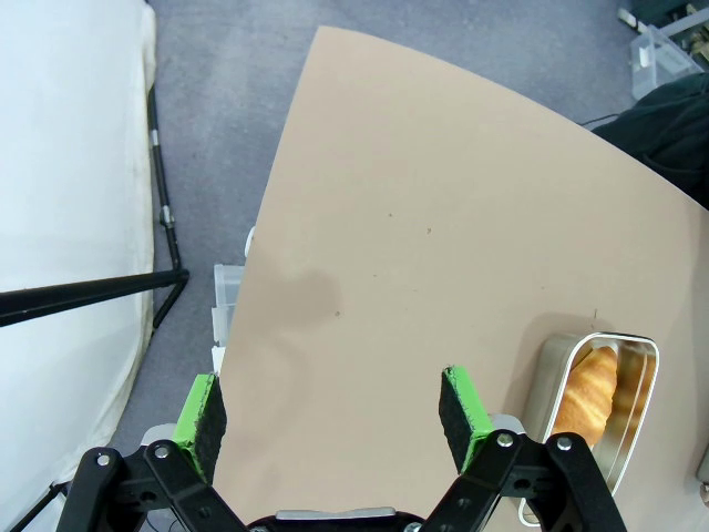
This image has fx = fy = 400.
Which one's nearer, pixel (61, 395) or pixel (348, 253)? Pixel (348, 253)
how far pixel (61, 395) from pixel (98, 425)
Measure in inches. 8.6 in
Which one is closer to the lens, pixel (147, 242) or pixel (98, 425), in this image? Pixel (98, 425)
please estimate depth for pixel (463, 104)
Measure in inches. 11.9 in
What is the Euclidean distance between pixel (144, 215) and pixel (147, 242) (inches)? 3.1 in
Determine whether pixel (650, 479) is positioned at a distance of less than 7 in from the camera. No
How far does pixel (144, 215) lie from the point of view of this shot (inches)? 41.0 in
